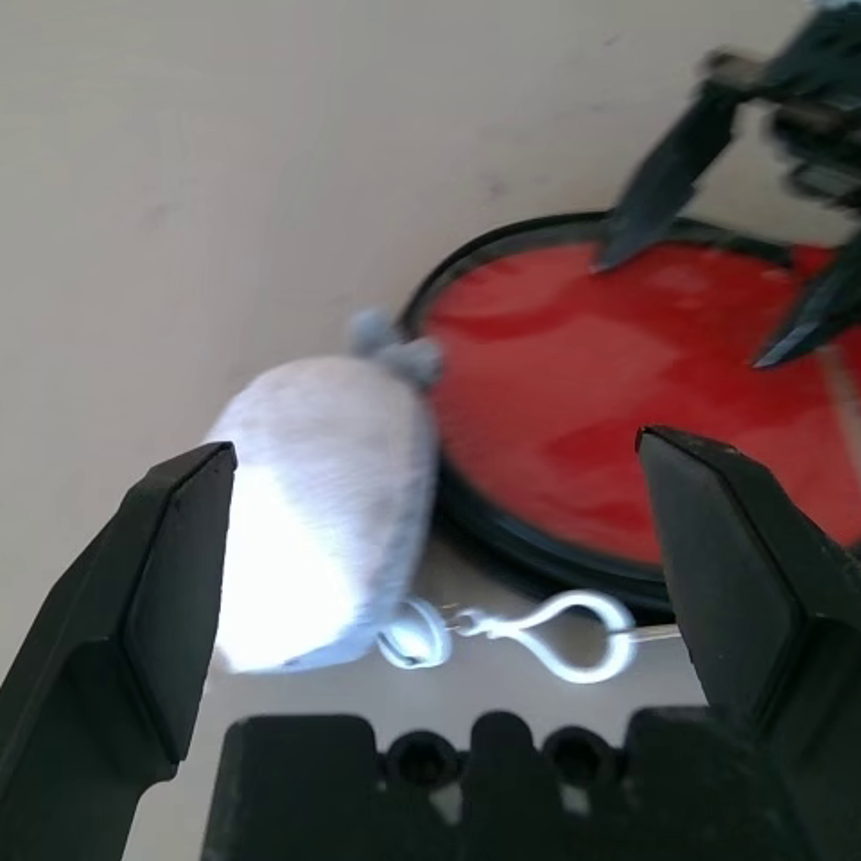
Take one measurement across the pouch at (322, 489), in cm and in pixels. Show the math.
Physical size ≈ 8.1 cm
Edges: (322, 356), (322, 666)
Size in pixels = 666 - 356 = 310 px
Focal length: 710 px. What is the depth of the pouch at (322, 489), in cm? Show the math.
Distance from the camera = focal length · physical size / size in pixels = 710 · 8.1 / 310 = 18.6 cm
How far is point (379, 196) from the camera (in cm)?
35.4
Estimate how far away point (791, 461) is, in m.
0.227
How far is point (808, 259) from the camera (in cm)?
28.1
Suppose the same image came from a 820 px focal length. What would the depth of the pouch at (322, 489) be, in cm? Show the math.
Distance from the camera = focal length · physical size / size in pixels = 820 · 8.1 / 310 = 21.4 cm
